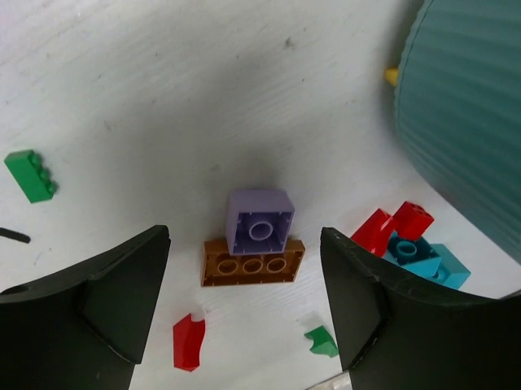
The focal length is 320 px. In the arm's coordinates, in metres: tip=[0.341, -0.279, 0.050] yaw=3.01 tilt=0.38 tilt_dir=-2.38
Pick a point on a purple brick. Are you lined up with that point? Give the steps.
Purple brick: pixel (259, 213)
Where the gripper would land: (234, 208)
Offset right in the picture ≈ 0.014 m
Offset up in the picture ≈ -0.006 m
Picture right, in the arm's axes = (cos(yaw), sin(yaw)) = (cos(3.01), sin(3.01)) = (-0.991, 0.131)
Picture up, in the arm's axes = (-sin(yaw), cos(yaw)) = (-0.131, -0.991)
Move = offset right * picture right + offset up * picture up = 0.014 * (-0.991, 0.131) + (-0.006) * (-0.131, -0.991) = (-0.013, 0.008) m
New position = tip + move = (0.341, -0.279) + (-0.013, 0.008) = (0.328, -0.271) m
Distance to move = sqrt((-0.013)^2 + 0.008^2) = 0.015 m
Lined up (within 0.02 m)? 0.015 < 0.02, so yes
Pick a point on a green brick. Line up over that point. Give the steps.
Green brick: pixel (31, 176)
Where the gripper would land: (234, 208)
Offset right in the picture ≈ -0.091 m
Offset up in the picture ≈ 0.025 m
Picture right, in the arm's axes = (cos(yaw), sin(yaw)) = (cos(3.01), sin(3.01)) = (-0.991, 0.131)
Picture up, in the arm's axes = (-sin(yaw), cos(yaw)) = (-0.131, -0.991)
Move = offset right * picture right + offset up * picture up = -0.091 * (-0.991, 0.131) + 0.025 * (-0.131, -0.991) = (0.087, -0.037) m
New position = tip + move = (0.341, -0.279) + (0.087, -0.037) = (0.428, -0.316) m
Distance to move = sqrt(0.087^2 + (-0.037)^2) = 0.095 m
Lined up to begin with (within 0.02 m)? 0.095 >= 0.02, so no
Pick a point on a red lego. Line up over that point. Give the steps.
Red lego: pixel (189, 332)
Where the gripper would land: (234, 208)
Offset right in the picture ≈ -0.036 m
Offset up in the picture ≈ -0.111 m
Picture right, in the arm's axes = (cos(yaw), sin(yaw)) = (cos(3.01), sin(3.01)) = (-0.991, 0.131)
Picture up, in the arm's axes = (-sin(yaw), cos(yaw)) = (-0.131, -0.991)
Move = offset right * picture right + offset up * picture up = -0.036 * (-0.991, 0.131) + (-0.111) * (-0.131, -0.991) = (0.050, 0.105) m
New position = tip + move = (0.341, -0.279) + (0.050, 0.105) = (0.391, -0.174) m
Distance to move = sqrt(0.050^2 + 0.105^2) = 0.116 m
Lined up to begin with (within 0.02 m)? 0.116 >= 0.02, so no
